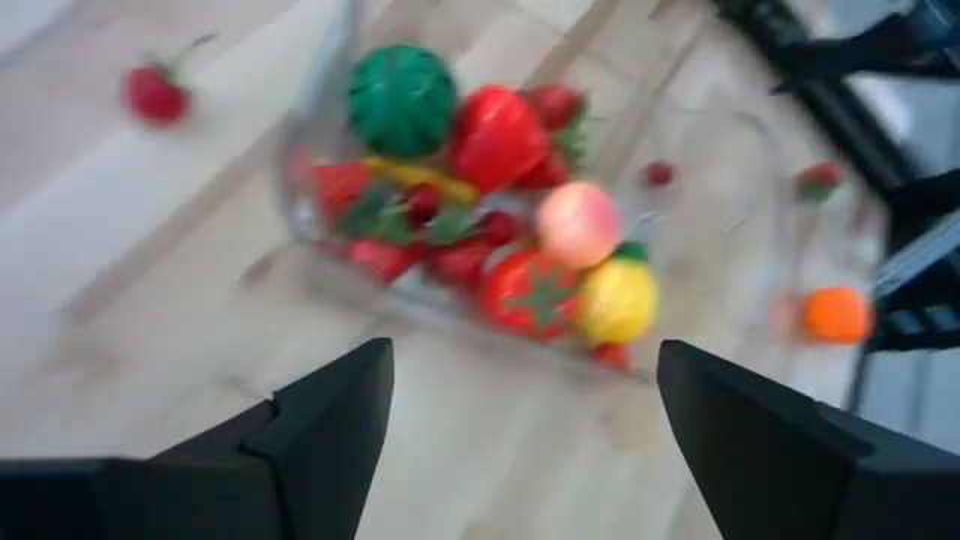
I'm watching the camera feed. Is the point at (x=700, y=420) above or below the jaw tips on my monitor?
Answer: below
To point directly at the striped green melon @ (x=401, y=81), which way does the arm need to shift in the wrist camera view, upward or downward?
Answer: up
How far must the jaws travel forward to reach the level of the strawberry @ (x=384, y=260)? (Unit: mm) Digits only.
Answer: 139
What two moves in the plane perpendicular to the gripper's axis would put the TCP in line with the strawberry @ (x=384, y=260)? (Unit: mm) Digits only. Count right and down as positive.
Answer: (-61, 22)
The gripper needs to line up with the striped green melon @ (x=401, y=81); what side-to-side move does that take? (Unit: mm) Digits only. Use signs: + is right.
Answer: -52
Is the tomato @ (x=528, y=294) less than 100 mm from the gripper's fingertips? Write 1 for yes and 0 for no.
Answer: 0
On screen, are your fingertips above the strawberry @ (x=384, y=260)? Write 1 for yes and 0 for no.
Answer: 0
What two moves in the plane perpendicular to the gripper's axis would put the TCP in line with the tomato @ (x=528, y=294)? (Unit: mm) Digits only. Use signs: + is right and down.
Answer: (13, 42)
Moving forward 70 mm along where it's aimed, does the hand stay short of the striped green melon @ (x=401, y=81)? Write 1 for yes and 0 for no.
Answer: 1
